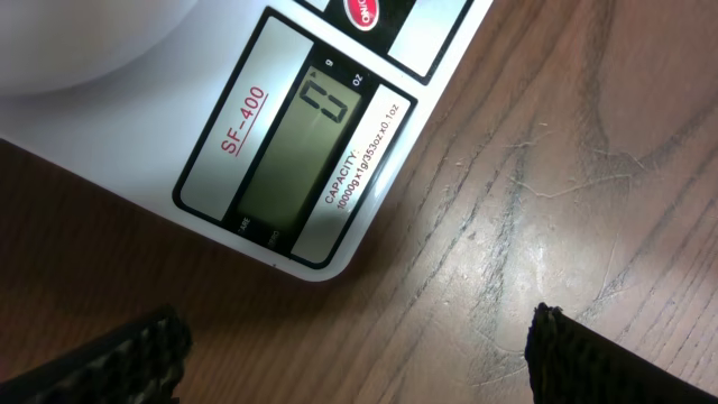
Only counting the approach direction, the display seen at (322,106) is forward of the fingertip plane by 5.0 cm.
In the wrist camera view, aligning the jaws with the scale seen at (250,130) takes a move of 3.4 cm left and 4.2 cm up.
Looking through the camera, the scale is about 11.6 cm away.
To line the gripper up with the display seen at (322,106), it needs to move 1.2 cm left.
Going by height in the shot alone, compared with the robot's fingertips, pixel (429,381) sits lower.
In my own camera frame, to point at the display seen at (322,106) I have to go up.
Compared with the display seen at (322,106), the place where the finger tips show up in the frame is lower.
